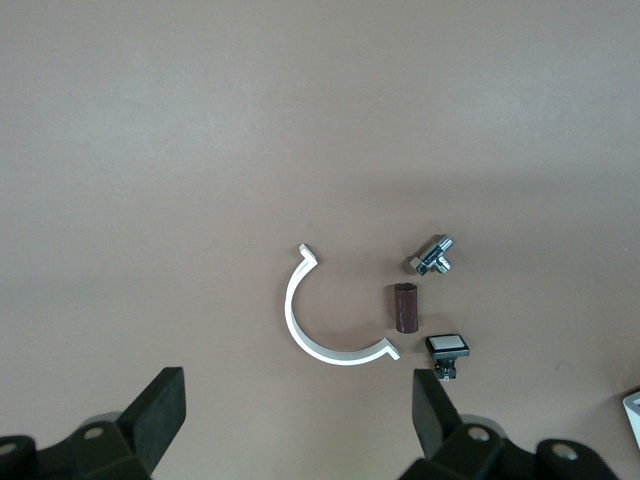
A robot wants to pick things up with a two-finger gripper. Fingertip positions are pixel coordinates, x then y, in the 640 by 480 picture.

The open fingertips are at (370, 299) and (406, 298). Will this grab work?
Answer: No

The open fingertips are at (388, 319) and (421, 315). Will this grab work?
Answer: Yes

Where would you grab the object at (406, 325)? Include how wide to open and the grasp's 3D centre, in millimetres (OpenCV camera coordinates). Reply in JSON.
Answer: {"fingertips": [[386, 307], [421, 304]], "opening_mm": 48, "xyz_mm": [108, 83, 520]}

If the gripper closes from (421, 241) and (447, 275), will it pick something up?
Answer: Yes

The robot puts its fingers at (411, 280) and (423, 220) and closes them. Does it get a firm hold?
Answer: No

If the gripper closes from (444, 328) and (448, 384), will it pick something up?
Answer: Yes

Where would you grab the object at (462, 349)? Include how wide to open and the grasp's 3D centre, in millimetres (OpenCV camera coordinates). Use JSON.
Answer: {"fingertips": [[414, 340], [467, 368]], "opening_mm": 90, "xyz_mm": [164, 154, 537]}

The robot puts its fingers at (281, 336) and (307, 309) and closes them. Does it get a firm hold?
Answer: Yes

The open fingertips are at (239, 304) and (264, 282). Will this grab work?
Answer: No

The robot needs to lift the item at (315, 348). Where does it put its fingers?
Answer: [[294, 343], [311, 330]]

